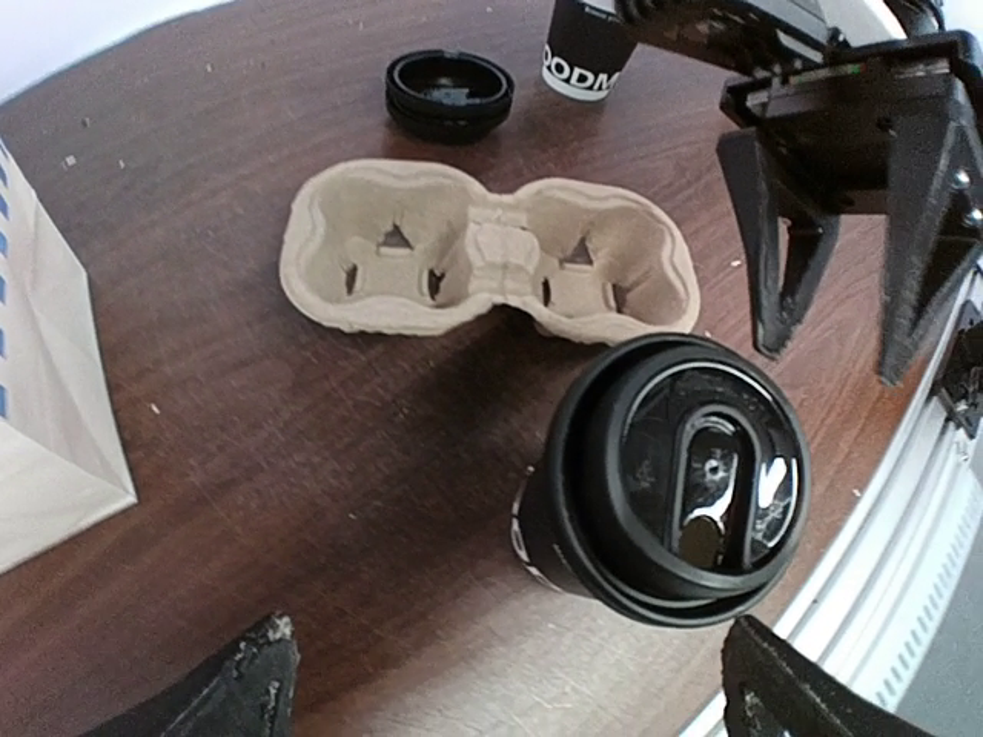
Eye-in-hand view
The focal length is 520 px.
the lid near [446, 95] range from camera: 0.325 m
alignment offset from the tool axis to the lid near [446, 95]: Left: 0.046 m, up: 0.138 m
